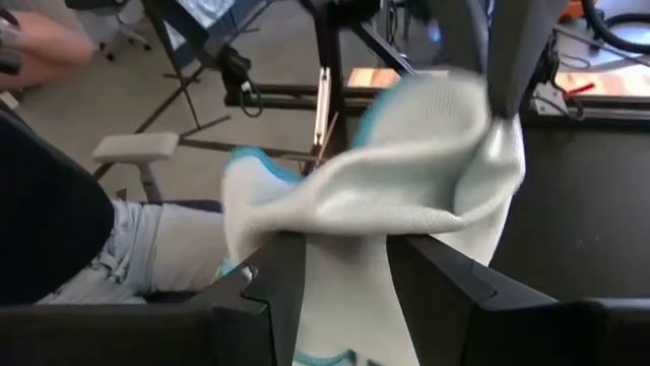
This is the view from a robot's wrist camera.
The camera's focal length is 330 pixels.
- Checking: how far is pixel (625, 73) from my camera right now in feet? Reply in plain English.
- About 2.2 feet.
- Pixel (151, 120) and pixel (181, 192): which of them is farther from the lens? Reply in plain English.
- Pixel (151, 120), it's more distant.
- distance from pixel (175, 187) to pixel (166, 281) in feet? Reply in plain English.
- Just about 3.5 feet.
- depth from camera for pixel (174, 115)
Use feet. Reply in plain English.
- The depth is 7.8 feet.
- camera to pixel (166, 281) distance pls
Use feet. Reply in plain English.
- Maybe 2.6 feet.
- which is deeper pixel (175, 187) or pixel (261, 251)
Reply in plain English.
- Pixel (175, 187) is deeper.
